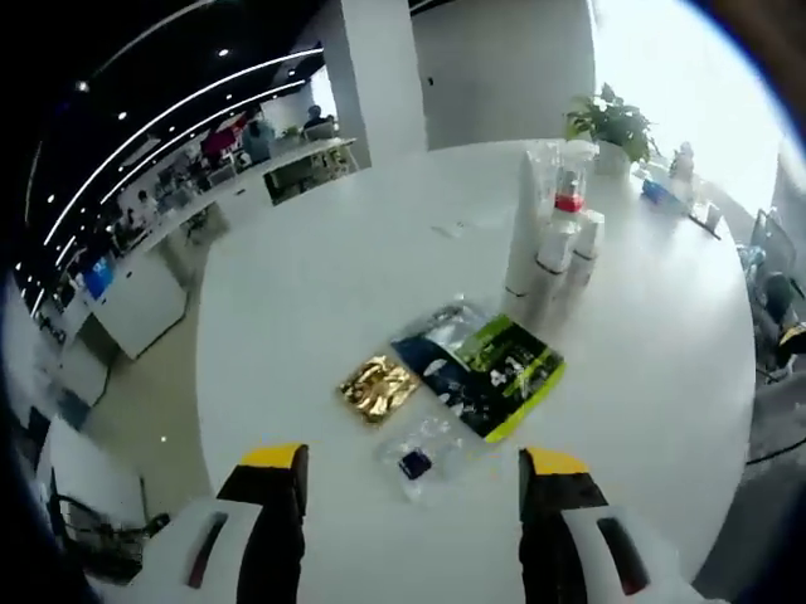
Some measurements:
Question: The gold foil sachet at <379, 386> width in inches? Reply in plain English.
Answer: From the image, the width of the gold foil sachet at <379, 386> is estimated at 2.4 in.

